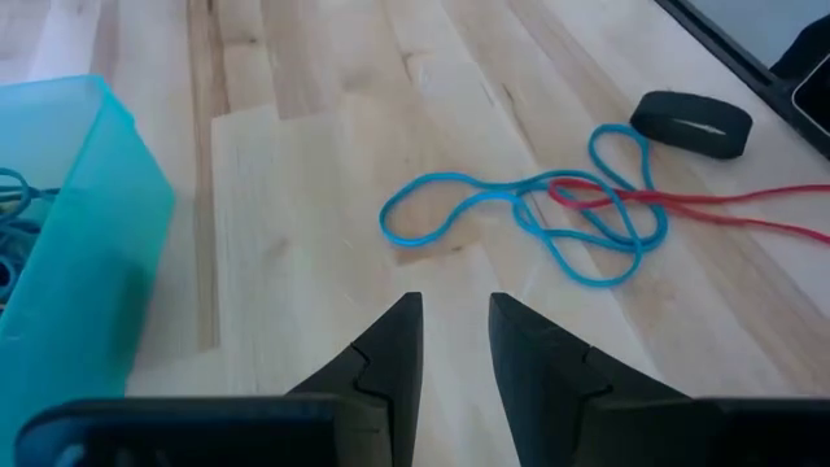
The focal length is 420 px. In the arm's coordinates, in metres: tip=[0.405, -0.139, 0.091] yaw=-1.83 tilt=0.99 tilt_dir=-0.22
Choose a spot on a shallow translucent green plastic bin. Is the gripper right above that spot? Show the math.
Shallow translucent green plastic bin: pixel (119, 186)
Going straight down, the gripper lands at: (455, 396)
Error right in the picture ~ -0.147 m
Error up in the picture ~ 0.081 m
Picture right, in the arm's axes = (cos(yaw), sin(yaw)) = (cos(-1.83), sin(-1.83)) = (-0.256, -0.967)
Picture up, in the arm's axes = (-sin(yaw), cos(yaw)) = (0.967, -0.256)
Move = error right * picture right + error up * picture up = -0.147 * (-0.256, -0.967) + 0.081 * (0.967, -0.256) = (0.116, 0.121) m
Goal = tip + move = (0.405, -0.139) + (0.116, 0.121) = (0.521, -0.018) m
Distance to move = sqrt(0.116**2 + 0.121**2) = 0.168 m
Lined up (within 0.02 m)? 0.168 >= 0.02, so no
